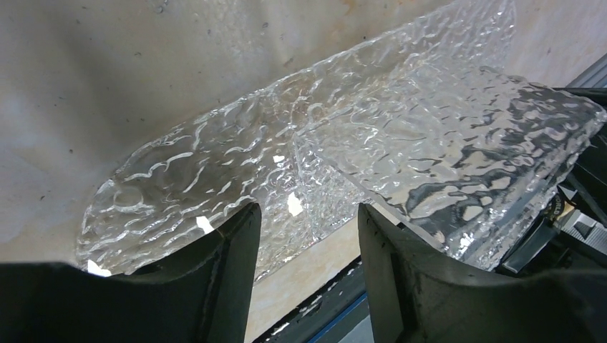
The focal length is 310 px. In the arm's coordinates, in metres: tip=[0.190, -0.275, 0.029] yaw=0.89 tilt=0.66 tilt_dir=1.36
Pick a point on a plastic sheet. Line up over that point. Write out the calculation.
Plastic sheet: pixel (230, 160)
Where the gripper would land: (286, 190)
Error right in the image ≈ -0.028 m
Error up in the image ≈ 0.029 m
Image right, in the arm's axes = (cos(yaw), sin(yaw)) = (cos(0.89), sin(0.89)) = (0.629, 0.777)
Image up, in the arm's axes = (-sin(yaw), cos(yaw)) = (-0.777, 0.629)
Move = error right × image right + error up × image up = -0.028 × (0.629, 0.777) + 0.029 × (-0.777, 0.629) = (-0.040, -0.004) m
New position = tip + move = (0.190, -0.275) + (-0.040, -0.004) = (0.150, -0.279) m
Distance to move = √((-0.040)² + (-0.004)²) = 0.040 m
Lined up before the move (within 0.02 m)? 0.040 ≥ 0.02, so no
